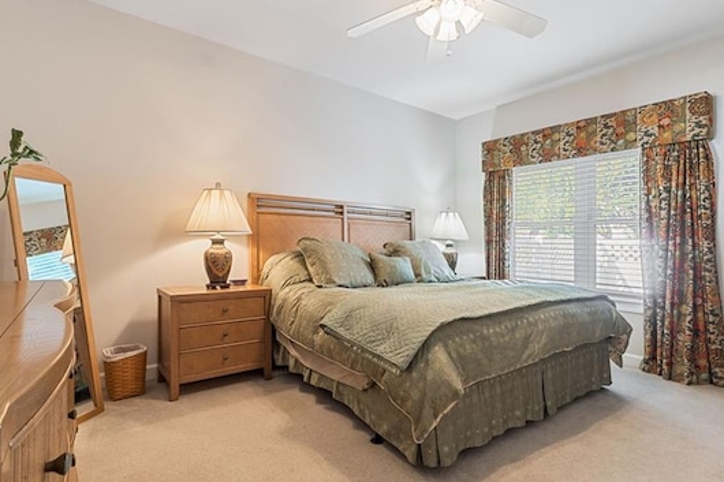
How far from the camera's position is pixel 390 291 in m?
2.62

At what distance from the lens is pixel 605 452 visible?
6.35ft

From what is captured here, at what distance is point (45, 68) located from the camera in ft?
8.13

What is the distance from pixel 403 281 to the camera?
327 cm

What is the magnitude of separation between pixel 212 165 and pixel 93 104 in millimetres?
868

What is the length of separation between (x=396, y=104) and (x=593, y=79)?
6.52ft

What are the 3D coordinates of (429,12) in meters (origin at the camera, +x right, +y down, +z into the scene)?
(0.38, -1.27, 2.12)

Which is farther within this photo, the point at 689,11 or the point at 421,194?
the point at 421,194

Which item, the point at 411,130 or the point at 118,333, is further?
the point at 411,130

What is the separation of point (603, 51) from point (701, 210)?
1.53m

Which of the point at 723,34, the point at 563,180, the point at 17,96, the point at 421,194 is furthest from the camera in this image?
the point at 421,194

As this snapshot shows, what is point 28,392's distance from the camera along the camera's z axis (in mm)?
462

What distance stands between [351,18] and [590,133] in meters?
2.50

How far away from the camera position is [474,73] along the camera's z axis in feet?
12.0

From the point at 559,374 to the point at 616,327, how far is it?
2.09ft

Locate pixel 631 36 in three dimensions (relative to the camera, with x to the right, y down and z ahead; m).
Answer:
(2.12, -1.61, 2.99)

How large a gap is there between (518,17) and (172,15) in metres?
2.39

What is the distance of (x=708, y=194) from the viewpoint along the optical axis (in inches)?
116

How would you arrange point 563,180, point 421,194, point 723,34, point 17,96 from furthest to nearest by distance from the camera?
point 421,194
point 563,180
point 723,34
point 17,96

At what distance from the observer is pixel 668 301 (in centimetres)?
305

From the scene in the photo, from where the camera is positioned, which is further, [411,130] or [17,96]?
[411,130]

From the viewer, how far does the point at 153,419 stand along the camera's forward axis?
2233mm

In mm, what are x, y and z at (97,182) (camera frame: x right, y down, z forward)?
(-1846, -410, 2647)
